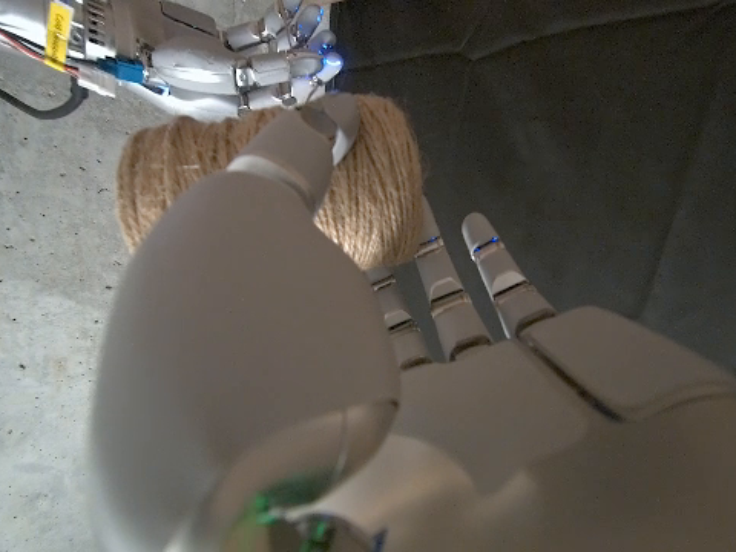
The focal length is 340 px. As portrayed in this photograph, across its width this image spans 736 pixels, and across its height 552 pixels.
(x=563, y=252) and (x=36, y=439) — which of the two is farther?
(x=36, y=439)

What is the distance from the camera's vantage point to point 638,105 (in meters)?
0.363

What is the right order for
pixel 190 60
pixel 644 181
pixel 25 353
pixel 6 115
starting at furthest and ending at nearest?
pixel 25 353 → pixel 6 115 → pixel 644 181 → pixel 190 60

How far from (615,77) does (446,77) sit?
0.809 ft

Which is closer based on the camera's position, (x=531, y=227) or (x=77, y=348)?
(x=531, y=227)

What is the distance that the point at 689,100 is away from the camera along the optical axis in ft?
1.093

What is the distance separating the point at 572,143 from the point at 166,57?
0.429 meters

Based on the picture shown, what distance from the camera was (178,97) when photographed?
29.0 cm

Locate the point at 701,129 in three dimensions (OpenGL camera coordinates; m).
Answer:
(0.320, 0.129, -0.327)

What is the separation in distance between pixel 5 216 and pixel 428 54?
0.744m

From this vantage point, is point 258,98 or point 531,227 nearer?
point 258,98

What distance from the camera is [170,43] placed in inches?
10.57

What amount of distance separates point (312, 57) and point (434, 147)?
33.3 centimetres

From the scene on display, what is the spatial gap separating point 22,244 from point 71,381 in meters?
0.270

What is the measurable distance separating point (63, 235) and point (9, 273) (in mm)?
96

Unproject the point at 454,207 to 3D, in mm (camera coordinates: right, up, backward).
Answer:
(141, 102, -557)

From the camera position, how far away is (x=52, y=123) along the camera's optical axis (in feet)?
1.882

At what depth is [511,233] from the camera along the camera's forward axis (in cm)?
48.2

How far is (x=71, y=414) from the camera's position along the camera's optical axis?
2.353 feet

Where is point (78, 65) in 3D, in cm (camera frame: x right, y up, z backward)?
(-19.7, 13.2, -23.8)

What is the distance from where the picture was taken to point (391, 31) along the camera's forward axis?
0.643 m

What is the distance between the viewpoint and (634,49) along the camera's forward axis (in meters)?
0.365

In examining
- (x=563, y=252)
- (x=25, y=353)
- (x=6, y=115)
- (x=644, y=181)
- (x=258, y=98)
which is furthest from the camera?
(x=25, y=353)
